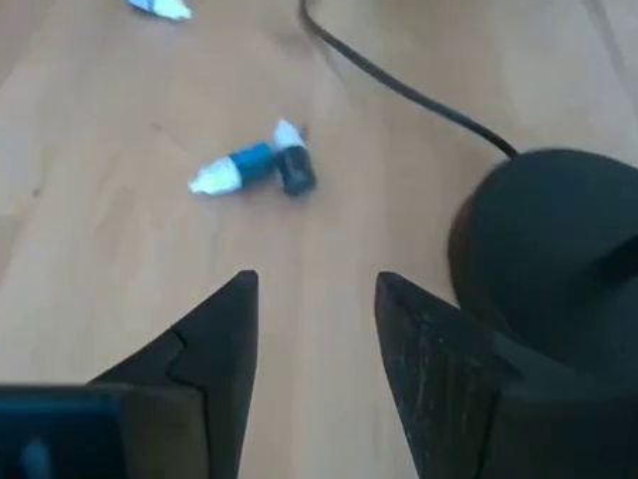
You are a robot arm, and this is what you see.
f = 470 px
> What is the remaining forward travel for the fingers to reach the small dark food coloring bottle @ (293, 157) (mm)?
151 millimetres in the pointing direction.
